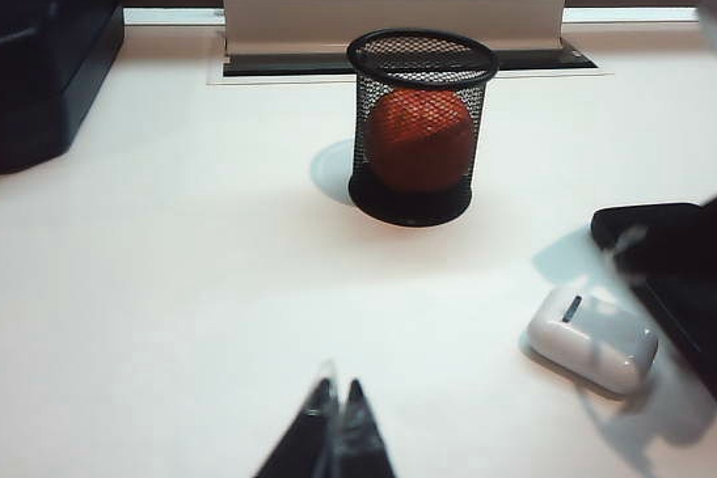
Operator: which way to nudge the arm for the case, left or right
Robot: right
